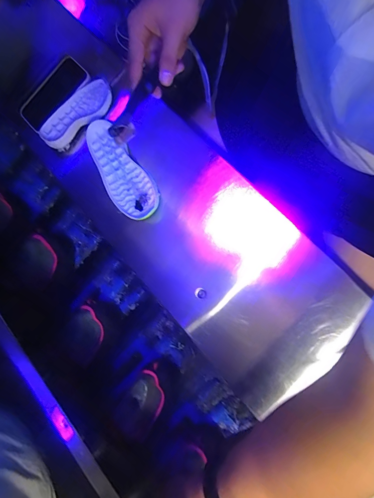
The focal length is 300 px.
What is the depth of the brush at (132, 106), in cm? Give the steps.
Opposite edges: (157, 65), (113, 138)
Real size across the line of sight ≈ 10.7 cm
Size in pixels = √((157 − 113)² + (138 − 65)²) = 85 px
Depth = focal length × real size ÷ size in pixels = 300 × 10.7 ÷ 85 = 37.8 cm
